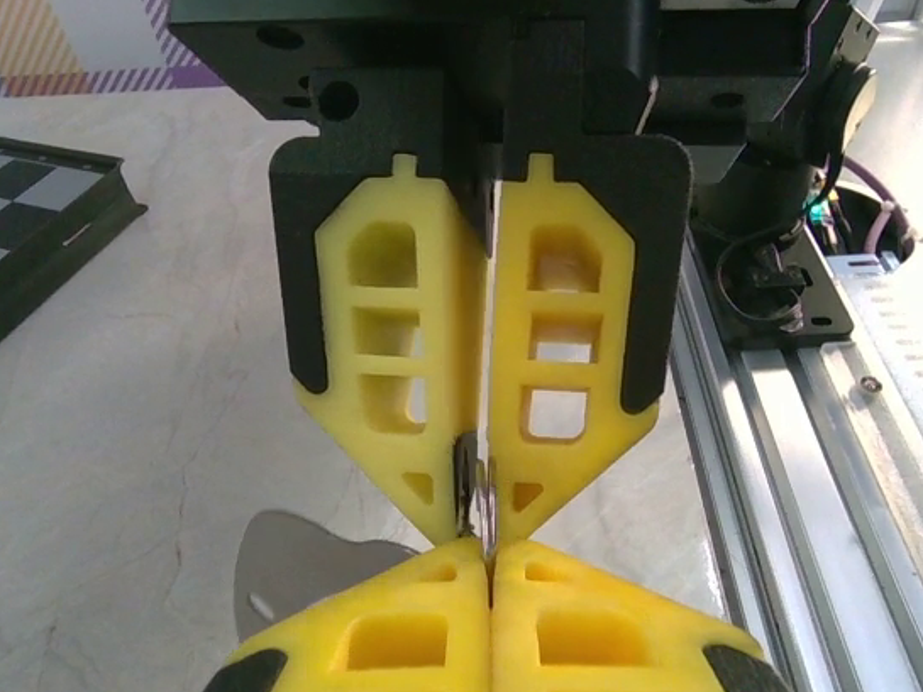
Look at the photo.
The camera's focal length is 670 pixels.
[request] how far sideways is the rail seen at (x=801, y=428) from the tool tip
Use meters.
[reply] Estimate: 0.153 metres right.
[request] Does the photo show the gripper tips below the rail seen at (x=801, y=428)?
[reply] Yes.
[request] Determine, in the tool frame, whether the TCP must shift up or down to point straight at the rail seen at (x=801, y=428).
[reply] Move down.
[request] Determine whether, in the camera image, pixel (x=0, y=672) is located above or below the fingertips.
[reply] In the camera image, pixel (x=0, y=672) is below the fingertips.
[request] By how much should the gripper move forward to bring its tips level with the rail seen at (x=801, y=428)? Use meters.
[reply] Roughly 0.200 metres.
